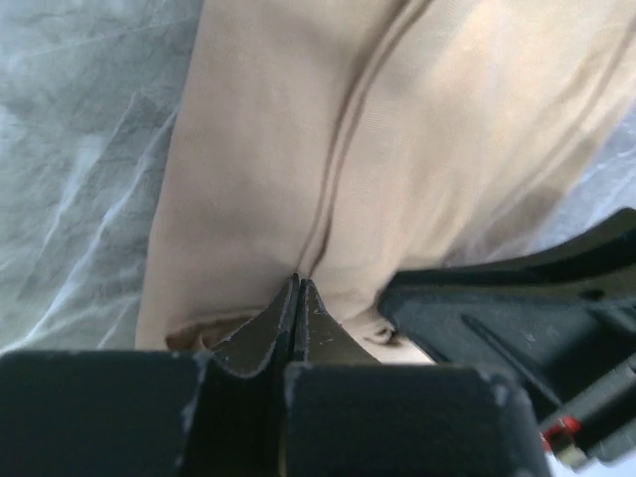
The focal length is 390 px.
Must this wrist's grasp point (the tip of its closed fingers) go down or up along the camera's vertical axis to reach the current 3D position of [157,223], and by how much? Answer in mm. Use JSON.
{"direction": "up", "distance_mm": 23}

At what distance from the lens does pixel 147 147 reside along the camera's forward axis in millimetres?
110

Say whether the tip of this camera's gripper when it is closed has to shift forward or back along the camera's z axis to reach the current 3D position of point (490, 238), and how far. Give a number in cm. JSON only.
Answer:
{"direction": "forward", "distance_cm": 6.1}

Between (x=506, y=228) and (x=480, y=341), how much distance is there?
0.265 ft

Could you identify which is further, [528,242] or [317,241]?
[528,242]

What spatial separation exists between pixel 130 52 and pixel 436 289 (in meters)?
0.136

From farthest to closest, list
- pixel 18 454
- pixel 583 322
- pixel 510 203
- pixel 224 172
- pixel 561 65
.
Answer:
pixel 510 203, pixel 561 65, pixel 583 322, pixel 224 172, pixel 18 454

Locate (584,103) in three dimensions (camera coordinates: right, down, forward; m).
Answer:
(0.130, -0.067, 0.187)

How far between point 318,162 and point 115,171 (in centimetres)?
6.4

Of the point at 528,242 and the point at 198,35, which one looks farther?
the point at 528,242

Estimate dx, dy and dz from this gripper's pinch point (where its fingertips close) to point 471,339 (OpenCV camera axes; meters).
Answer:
(0.069, 0.023, 0.009)

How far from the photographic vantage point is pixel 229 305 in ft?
0.473

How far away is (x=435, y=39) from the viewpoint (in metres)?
0.134

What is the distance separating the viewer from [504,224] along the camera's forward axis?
21.0 cm

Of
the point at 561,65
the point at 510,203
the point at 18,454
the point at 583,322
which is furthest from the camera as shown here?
the point at 510,203

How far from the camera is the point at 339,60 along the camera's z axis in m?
0.123

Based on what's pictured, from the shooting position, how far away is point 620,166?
28.5cm

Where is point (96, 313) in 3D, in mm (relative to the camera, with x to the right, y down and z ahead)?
(-71, 24, 125)

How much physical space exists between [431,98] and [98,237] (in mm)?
125

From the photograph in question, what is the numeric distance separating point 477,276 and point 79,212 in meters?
0.158

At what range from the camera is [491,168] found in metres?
0.180

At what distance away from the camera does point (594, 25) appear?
172mm

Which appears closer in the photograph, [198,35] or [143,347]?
[198,35]

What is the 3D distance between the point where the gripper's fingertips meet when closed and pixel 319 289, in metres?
0.011

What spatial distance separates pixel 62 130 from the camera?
0.097 metres

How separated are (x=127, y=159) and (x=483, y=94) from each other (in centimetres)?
13.7

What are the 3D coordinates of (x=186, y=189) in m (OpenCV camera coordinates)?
(-0.039, -0.016, 0.118)
